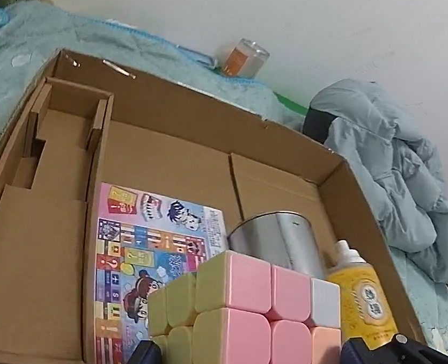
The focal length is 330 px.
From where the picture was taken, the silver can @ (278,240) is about 10.9 inches away.
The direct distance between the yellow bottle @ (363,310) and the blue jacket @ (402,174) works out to 15.7 inches.
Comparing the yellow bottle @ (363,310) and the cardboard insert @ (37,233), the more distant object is the yellow bottle.
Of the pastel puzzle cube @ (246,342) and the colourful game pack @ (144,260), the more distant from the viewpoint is the colourful game pack.
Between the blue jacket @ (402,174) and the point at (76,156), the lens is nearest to the point at (76,156).
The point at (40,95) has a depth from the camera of 10.9 inches.
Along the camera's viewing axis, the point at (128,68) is 14.7 inches out.
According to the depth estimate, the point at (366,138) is 22.0 inches from the camera.
